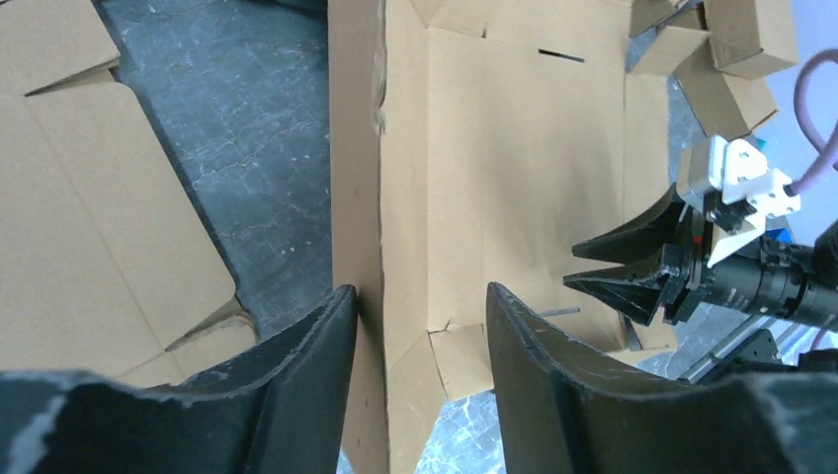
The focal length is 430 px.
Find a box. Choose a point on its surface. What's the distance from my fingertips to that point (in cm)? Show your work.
Where the fingertips would meet: at (420, 291), depth ≈ 14.9 cm
Box: at (749, 24), depth ≈ 49.5 cm
Forward = object depth − fingertip depth = 49.5 − 14.9 = 34.6 cm
Right of the fingertips ≈ 38.1 cm
Down from the fingertips ≈ -26.9 cm
Total distance = √(forward² + right² + down²) = √(34.6² + 38.1² + (-26.9)²) = 58.1 cm
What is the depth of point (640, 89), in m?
0.481
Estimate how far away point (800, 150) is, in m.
0.642
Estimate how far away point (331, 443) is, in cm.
10.3
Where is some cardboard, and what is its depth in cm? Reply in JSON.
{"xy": [115, 276], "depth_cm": 26.9}
